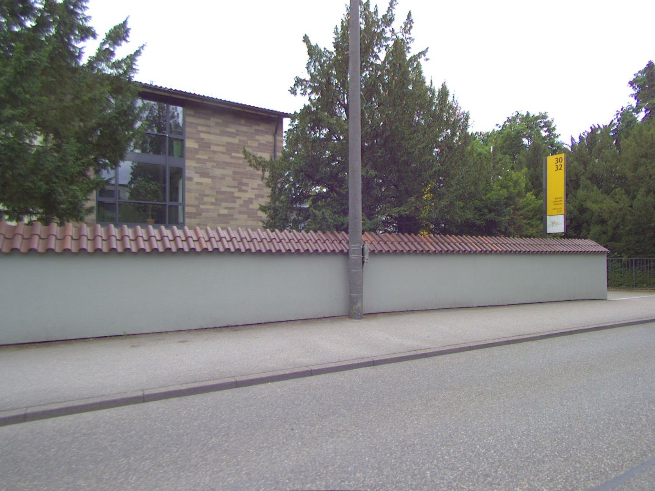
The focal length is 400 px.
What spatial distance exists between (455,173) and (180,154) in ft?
41.8

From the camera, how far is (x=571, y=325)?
8454 mm

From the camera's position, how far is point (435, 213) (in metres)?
11.8

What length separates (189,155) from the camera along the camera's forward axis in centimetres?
1885

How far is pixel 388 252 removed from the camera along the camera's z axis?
996 cm

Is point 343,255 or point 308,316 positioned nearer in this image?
point 308,316

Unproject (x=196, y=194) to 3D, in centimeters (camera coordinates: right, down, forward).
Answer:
(-614, -228, 1905)

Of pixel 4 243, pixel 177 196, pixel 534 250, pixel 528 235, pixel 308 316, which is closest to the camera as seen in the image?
pixel 4 243

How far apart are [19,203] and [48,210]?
3.36ft

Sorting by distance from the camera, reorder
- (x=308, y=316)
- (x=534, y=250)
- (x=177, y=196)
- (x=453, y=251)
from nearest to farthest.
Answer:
(x=308, y=316)
(x=453, y=251)
(x=534, y=250)
(x=177, y=196)

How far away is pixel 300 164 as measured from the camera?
10988mm

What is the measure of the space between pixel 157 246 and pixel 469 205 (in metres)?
9.41

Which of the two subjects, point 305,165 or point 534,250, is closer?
point 305,165

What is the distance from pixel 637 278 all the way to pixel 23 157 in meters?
25.6

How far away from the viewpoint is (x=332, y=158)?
12336 millimetres

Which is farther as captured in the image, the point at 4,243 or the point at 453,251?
the point at 453,251

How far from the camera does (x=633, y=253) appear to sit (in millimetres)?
20912

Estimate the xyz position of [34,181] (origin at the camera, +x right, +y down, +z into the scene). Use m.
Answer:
(-5.44, -1.15, 7.58)

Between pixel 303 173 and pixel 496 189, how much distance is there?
6.80 meters

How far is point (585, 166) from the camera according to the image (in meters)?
23.8

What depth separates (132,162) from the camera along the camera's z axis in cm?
1854

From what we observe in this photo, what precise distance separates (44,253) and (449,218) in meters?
9.97

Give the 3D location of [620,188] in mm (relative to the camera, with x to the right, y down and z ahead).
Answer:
(16828, -3127, 22910)
